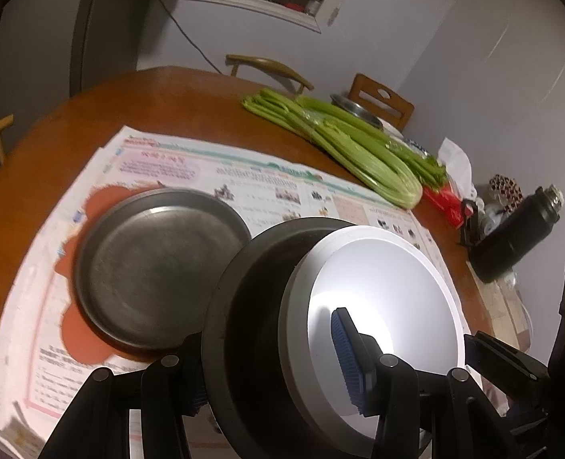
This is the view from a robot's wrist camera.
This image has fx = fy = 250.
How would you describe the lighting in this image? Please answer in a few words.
Moderate, soft indoor lighting
The white bowl at (384, 291) and the spot at (332, 242): which of them is farther from the lens?
the white bowl at (384, 291)
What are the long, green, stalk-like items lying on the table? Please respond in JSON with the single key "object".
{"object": "vegetables"}
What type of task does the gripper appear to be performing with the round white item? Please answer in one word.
Grasping
